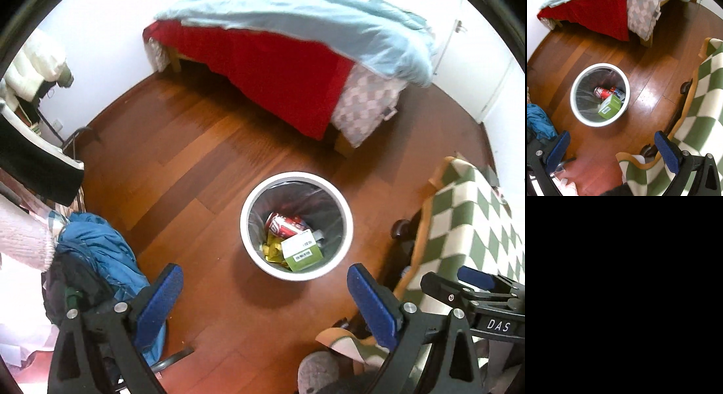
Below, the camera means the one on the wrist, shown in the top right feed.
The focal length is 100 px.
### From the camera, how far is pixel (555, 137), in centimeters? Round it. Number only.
53

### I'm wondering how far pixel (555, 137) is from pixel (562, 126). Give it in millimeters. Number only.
134

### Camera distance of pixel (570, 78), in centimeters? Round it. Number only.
74

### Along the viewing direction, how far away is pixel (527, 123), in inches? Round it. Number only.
17

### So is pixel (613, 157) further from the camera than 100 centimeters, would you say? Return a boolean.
False

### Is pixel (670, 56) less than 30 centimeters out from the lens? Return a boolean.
False

